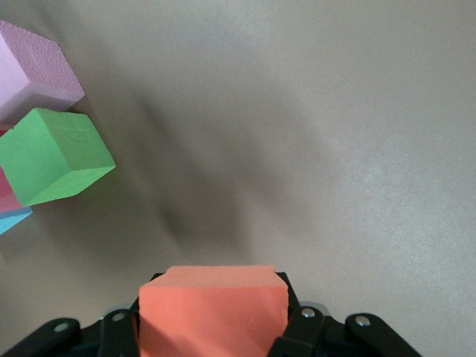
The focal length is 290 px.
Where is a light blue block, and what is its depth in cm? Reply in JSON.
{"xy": [9, 219], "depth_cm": 29.7}
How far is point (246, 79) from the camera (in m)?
0.246
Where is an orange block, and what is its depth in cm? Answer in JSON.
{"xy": [201, 312], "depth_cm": 11.3}
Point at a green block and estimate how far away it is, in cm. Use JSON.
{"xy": [53, 154], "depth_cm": 23.3}
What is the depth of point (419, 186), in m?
0.226
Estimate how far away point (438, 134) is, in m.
0.219
